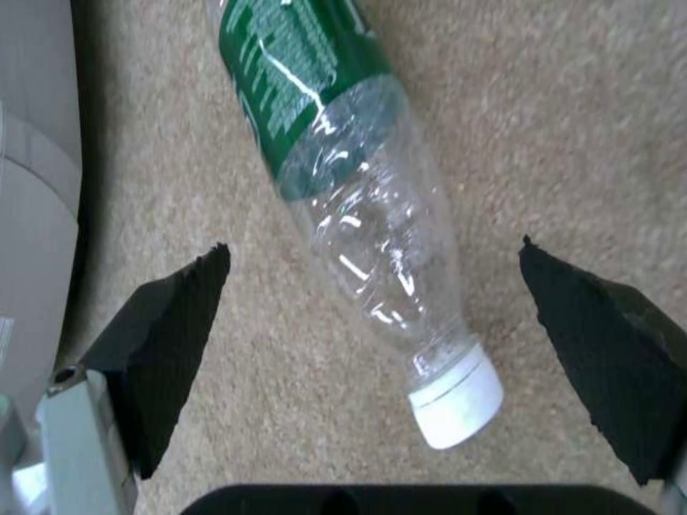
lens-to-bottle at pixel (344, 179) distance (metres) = 0.12
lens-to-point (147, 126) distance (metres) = 0.27
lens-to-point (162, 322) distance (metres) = 0.08
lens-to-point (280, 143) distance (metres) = 0.13
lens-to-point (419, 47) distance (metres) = 0.16
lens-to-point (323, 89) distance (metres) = 0.12
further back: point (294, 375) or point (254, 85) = point (294, 375)
